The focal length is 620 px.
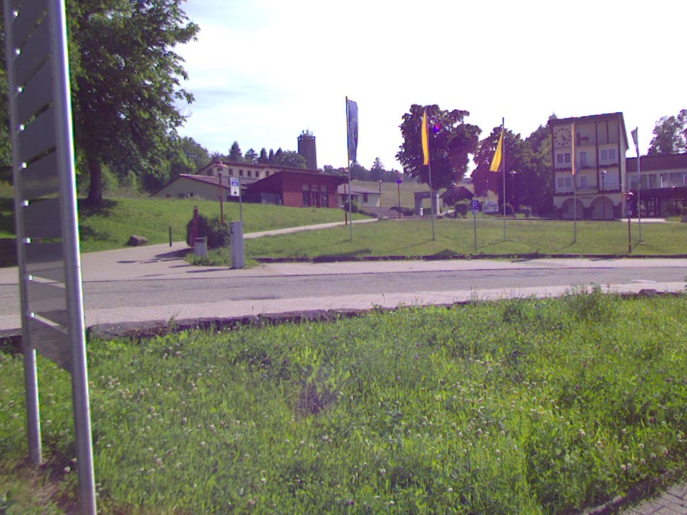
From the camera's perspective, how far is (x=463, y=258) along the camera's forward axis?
98.6ft

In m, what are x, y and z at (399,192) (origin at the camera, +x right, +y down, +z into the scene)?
(5.76, -6.46, 62.81)

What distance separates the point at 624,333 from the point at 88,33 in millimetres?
6213

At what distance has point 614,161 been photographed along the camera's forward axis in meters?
73.7

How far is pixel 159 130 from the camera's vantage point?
30.7 meters

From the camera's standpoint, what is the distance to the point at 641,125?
125 feet

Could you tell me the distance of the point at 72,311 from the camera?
1014 cm

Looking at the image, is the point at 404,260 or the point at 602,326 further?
the point at 404,260

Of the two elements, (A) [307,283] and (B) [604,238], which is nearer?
(A) [307,283]

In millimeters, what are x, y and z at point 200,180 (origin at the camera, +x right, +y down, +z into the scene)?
(-17044, -8879, 73507)

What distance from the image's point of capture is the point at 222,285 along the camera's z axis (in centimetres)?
1594

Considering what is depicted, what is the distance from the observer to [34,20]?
8.58 feet

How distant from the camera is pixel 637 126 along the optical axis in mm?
38582

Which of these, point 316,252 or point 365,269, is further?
point 316,252

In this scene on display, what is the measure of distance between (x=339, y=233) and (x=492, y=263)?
30.0 feet

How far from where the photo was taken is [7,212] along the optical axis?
27.1 metres

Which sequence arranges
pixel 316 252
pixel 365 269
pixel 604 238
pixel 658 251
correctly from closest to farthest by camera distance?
pixel 365 269
pixel 316 252
pixel 658 251
pixel 604 238

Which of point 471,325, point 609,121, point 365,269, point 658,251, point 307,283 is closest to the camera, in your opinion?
point 471,325

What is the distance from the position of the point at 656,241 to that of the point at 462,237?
44.4 ft

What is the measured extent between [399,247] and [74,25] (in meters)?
28.9

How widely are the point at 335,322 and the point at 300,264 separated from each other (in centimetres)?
1844

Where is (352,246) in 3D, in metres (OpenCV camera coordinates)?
(0.42, -0.53, 30.09)

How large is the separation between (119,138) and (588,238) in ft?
89.5
